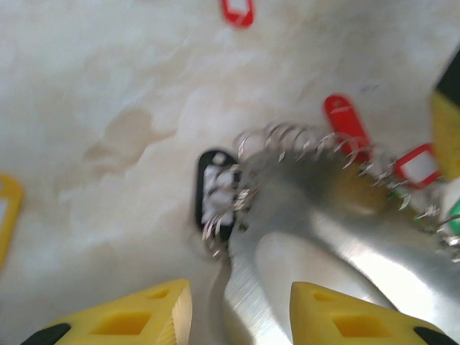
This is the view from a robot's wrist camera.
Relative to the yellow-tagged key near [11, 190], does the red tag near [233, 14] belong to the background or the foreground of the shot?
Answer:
the background
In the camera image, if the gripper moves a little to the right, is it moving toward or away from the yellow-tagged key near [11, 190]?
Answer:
away from
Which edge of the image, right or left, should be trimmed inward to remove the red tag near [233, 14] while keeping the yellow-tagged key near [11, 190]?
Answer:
right
